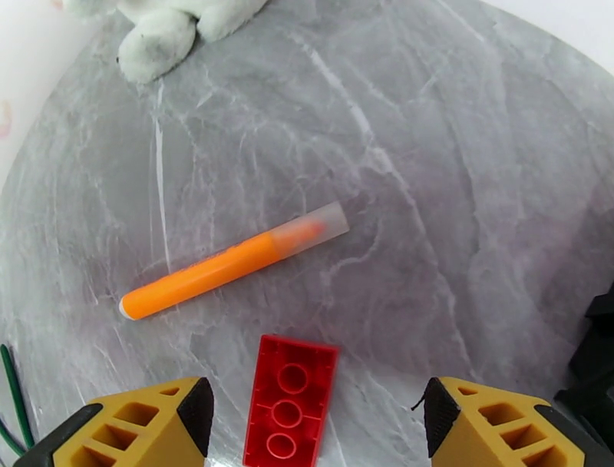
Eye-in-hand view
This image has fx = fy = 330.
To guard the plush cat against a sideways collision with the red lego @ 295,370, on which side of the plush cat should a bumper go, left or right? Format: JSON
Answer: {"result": "right"}
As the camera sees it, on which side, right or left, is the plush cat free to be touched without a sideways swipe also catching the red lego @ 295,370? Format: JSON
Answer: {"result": "left"}
